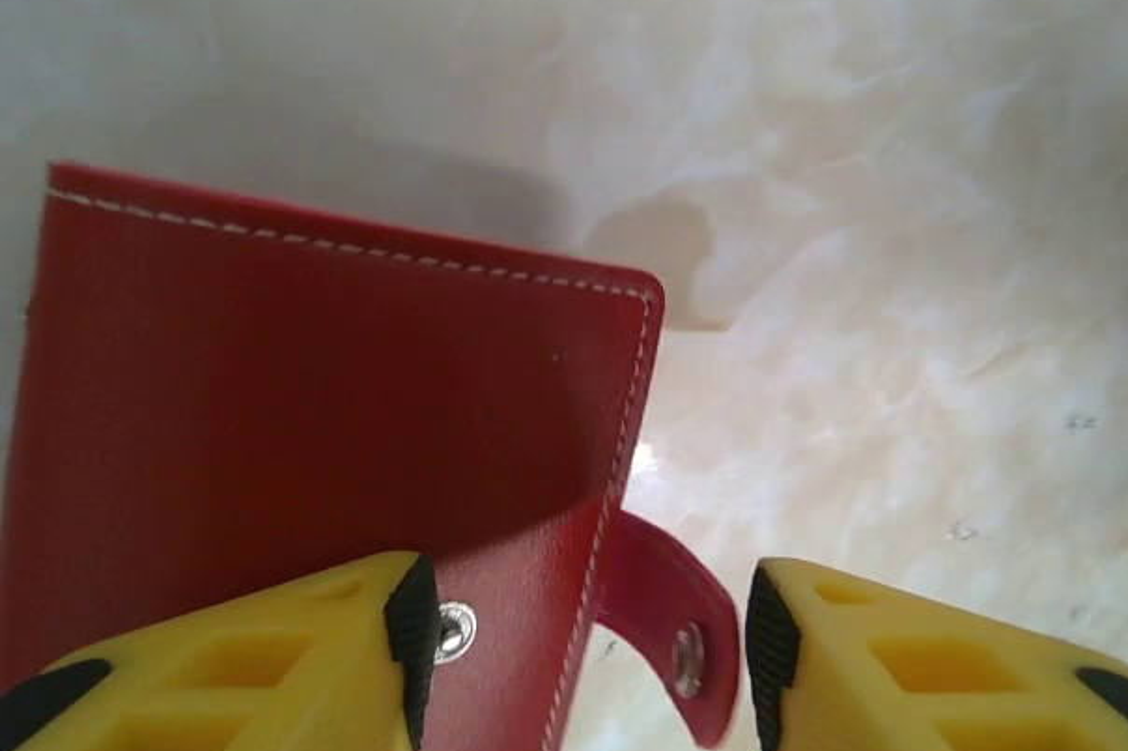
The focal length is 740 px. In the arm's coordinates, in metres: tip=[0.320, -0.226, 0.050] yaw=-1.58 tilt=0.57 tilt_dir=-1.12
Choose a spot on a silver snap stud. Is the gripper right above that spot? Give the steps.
Silver snap stud: pixel (458, 619)
Spot straight below the gripper: (540, 540)
Error right in the picture ≈ -0.013 m
Error up in the picture ≈ -0.009 m
Picture right, in the arm's axes = (cos(yaw), sin(yaw)) = (cos(-1.58), sin(-1.58)) = (-0.009, -1.000)
Picture up, in the arm's axes = (-sin(yaw), cos(yaw)) = (1.000, -0.009)
Move = error right × picture right + error up × picture up = -0.013 × (-0.009, -1.000) + (-0.009) × (1.000, -0.009) = (-0.009, 0.013) m
Target = tip + move = (0.320, -0.226) + (-0.009, 0.013) = (0.311, -0.213) m
Length of the move = √((-0.009)² + 0.013²) = 0.016 m
Lined up (within 0.02 m)? 0.016 < 0.02, so yes
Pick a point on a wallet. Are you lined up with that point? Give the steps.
Wallet: pixel (271, 395)
Spot straight below the gripper: (540, 540)
Error right in the picture ≈ -0.034 m
Error up in the picture ≈ 0.028 m
Picture right, in the arm's axes = (cos(yaw), sin(yaw)) = (cos(-1.58), sin(-1.58)) = (-0.009, -1.000)
Picture up, in the arm's axes = (-sin(yaw), cos(yaw)) = (1.000, -0.009)
Move = error right × picture right + error up × picture up = -0.034 × (-0.009, -1.000) + 0.028 × (1.000, -0.009) = (0.028, 0.034) m
Target = tip + move = (0.320, -0.226) + (0.028, 0.034) = (0.348, -0.192) m
Length of the move = √(0.028² + 0.034²) = 0.044 m
Lined up (within 0.02 m)? 0.044 ≥ 0.02, so no
